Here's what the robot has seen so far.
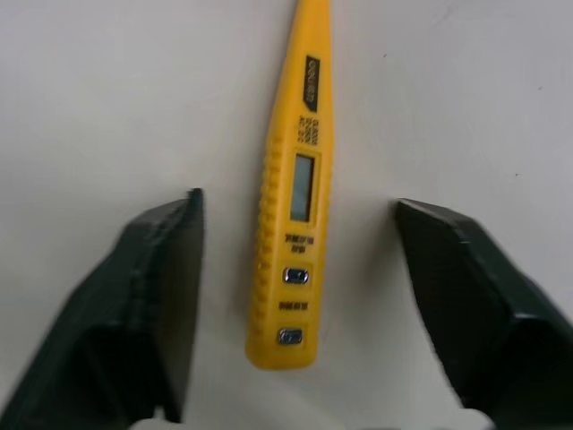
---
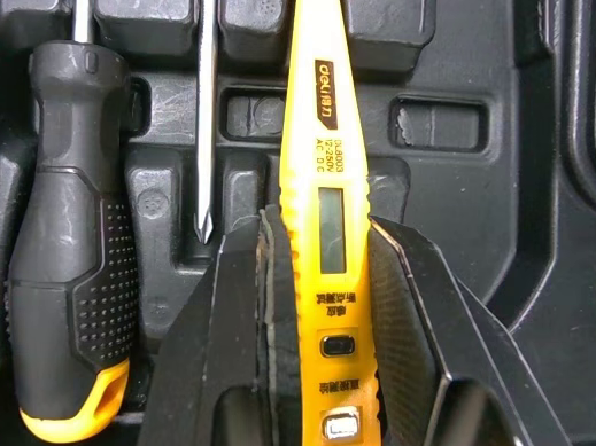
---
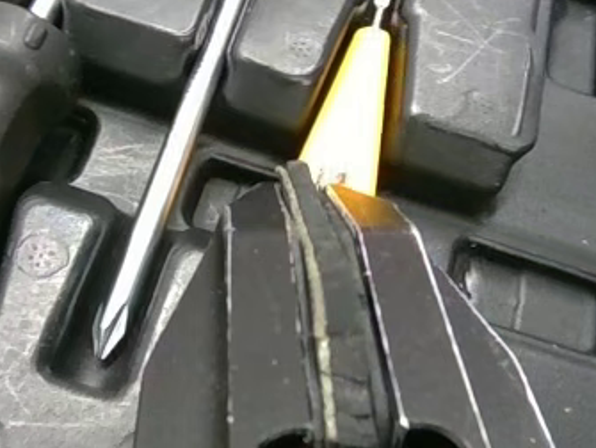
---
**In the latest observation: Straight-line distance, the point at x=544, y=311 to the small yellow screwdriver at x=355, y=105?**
Estimated: 4.5 cm.

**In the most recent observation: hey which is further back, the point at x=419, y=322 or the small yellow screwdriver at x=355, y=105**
the small yellow screwdriver at x=355, y=105

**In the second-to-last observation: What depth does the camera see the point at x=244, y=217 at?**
That's 10.6 cm.

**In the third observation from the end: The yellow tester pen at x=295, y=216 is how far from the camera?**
9.0 cm from the camera.

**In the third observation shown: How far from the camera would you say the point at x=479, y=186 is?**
The point at x=479, y=186 sits about 11.4 cm away.

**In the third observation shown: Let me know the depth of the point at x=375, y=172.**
10.4 cm, roughly.

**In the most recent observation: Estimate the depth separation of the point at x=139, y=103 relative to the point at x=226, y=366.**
by 5.5 cm

